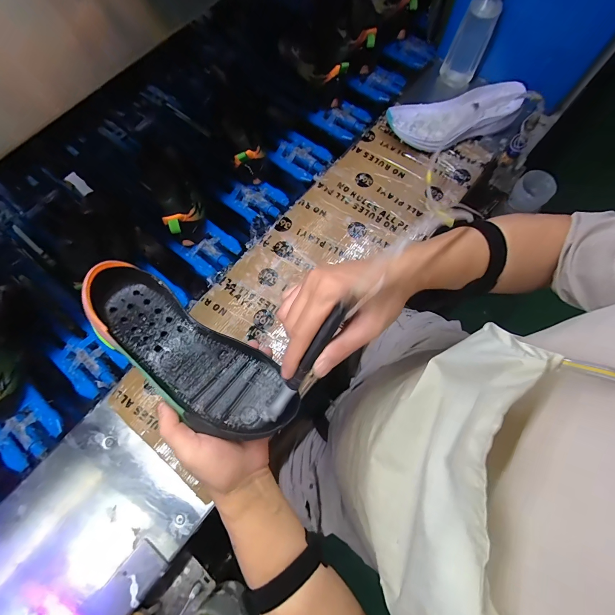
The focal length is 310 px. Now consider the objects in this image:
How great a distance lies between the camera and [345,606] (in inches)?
12.03

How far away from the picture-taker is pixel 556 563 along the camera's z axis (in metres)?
0.165

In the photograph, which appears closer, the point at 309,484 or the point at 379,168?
the point at 309,484

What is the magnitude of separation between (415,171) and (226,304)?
444 millimetres

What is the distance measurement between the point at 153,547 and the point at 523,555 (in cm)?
45.3

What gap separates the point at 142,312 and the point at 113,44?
0.493 m

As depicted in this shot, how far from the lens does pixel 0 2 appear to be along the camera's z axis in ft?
1.495

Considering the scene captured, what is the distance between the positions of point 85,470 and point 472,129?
0.894m

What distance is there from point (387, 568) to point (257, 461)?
149mm

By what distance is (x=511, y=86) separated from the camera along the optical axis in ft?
2.025

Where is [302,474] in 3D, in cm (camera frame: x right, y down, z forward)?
(-0.9, 30.1, 56.6)

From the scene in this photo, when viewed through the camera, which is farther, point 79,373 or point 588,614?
point 79,373

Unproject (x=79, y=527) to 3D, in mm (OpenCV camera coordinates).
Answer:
(-316, 305, 434)

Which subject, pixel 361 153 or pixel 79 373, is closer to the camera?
pixel 79 373

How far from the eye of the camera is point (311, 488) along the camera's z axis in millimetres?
534

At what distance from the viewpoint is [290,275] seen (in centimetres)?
54.0

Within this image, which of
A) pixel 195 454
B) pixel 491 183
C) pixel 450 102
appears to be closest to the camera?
pixel 195 454

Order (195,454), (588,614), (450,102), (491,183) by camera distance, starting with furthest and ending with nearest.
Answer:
1. (491,183)
2. (450,102)
3. (195,454)
4. (588,614)

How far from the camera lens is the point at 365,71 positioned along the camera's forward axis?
76.5cm

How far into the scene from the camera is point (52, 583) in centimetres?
41.6

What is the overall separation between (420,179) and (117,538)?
29.98 inches

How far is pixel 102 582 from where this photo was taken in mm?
410

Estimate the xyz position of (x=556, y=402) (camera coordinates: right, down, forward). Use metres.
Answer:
(0.166, 0.063, 0.209)
